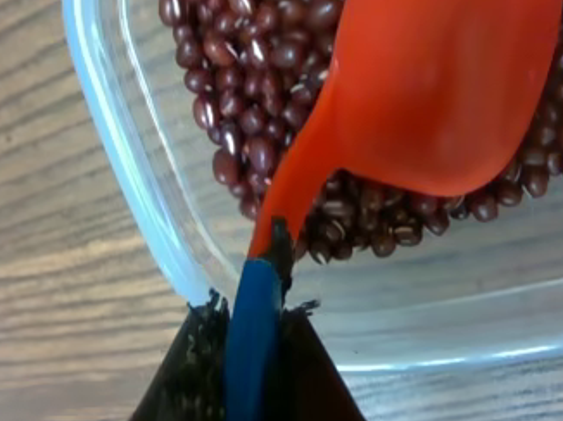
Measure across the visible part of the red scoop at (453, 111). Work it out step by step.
True size ≈ 4.2 cm
Opposite edges: (332, 63), (520, 138)
Size in the image = sqrt((520 - 332)^2 + (138 - 63)^2) = 202 px
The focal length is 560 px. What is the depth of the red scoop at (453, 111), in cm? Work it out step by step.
Depth = focal length * true size / size in the image = 560 * 4.2 / 202 = 11.6 cm
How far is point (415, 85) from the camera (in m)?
0.110
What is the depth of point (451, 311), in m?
0.182
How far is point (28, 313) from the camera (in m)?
0.219
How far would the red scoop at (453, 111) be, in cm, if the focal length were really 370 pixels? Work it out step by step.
Depth = focal length * true size / size in the image = 370 * 4.2 / 202 = 7.7 cm
